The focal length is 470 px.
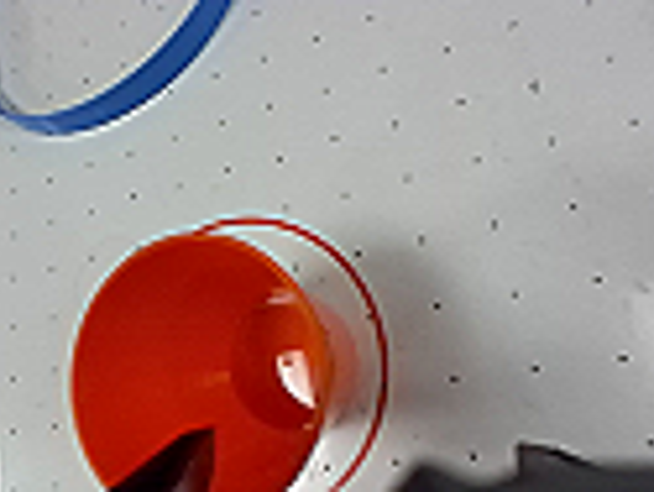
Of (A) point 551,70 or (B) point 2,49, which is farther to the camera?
(B) point 2,49

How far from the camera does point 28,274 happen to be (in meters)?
0.237

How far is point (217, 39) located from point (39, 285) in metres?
0.155

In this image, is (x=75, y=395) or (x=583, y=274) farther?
(x=583, y=274)

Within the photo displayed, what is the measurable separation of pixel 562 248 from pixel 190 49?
186 millimetres

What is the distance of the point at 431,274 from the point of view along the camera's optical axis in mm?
181

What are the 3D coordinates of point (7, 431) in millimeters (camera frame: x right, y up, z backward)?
(-157, -92, -222)

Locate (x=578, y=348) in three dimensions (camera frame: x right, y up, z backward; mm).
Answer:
(82, -34, -162)

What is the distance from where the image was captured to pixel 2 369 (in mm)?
231

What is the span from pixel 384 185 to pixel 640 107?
0.090 meters

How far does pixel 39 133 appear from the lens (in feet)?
0.817

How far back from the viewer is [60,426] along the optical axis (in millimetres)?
215

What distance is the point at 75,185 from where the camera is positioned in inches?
9.40

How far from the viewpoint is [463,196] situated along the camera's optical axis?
183 mm

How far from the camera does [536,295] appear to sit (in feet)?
0.555

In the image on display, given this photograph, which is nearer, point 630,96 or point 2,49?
point 630,96

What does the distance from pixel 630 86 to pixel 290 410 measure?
17.0 cm

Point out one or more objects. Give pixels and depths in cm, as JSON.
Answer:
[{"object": "pale bowl", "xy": [358, 327], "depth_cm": 18.5}]
